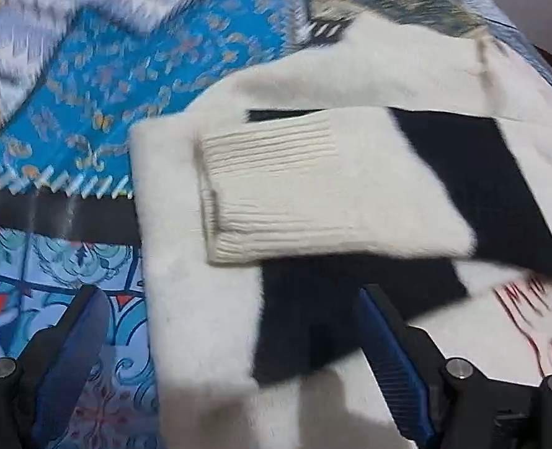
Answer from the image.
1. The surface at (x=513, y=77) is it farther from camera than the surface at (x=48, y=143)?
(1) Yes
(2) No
1
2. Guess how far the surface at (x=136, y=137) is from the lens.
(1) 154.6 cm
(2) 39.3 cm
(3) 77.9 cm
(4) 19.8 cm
4
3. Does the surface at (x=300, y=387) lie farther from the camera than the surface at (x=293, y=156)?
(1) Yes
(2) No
2
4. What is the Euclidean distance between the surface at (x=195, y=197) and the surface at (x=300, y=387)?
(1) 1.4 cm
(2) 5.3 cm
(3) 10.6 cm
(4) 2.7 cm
3
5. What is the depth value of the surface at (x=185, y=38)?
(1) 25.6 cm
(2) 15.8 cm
1
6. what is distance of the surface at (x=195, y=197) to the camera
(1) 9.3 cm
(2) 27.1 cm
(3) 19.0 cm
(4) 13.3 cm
3
